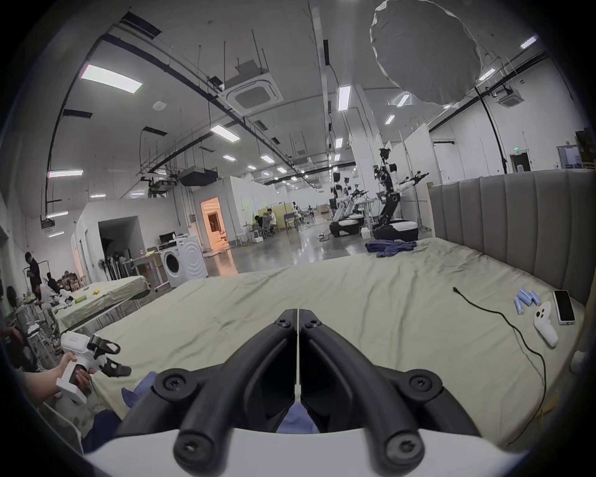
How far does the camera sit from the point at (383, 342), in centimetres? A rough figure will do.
Approximately 35 cm.
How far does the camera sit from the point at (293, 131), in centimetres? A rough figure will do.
Approximately 754 cm.
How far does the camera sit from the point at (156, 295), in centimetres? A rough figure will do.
Approximately 240 cm.
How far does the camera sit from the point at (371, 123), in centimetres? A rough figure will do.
Approximately 527 cm.
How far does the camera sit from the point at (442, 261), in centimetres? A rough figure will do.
Approximately 63 cm.
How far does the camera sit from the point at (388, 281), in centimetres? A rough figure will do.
Approximately 65 cm.
